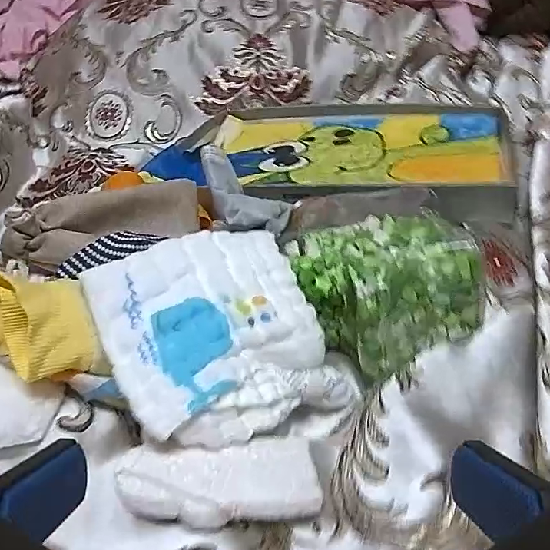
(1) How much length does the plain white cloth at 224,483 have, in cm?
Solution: 9.5 cm
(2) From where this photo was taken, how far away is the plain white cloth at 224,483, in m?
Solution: 0.249 m
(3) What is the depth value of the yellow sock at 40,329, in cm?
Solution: 27.2 cm
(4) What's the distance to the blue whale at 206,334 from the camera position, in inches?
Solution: 11.3 in
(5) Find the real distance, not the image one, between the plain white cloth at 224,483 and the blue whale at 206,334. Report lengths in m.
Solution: 0.077 m
